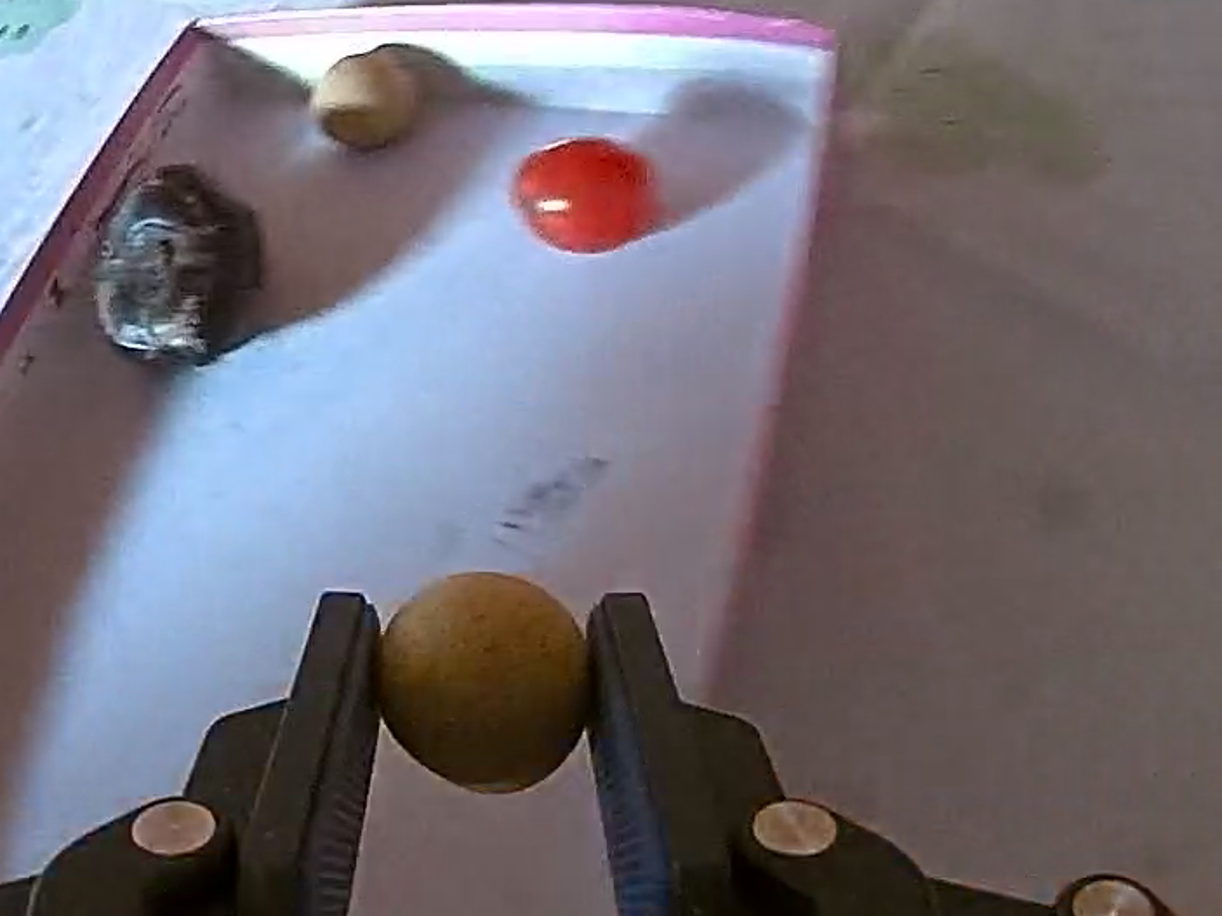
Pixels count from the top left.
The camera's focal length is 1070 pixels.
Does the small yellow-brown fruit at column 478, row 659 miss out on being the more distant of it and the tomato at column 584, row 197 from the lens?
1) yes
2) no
1
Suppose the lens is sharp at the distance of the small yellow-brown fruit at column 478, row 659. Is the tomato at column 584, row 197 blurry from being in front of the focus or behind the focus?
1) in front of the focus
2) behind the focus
2
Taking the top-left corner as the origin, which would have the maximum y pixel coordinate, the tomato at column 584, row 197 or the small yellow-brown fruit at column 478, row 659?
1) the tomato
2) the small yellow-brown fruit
2
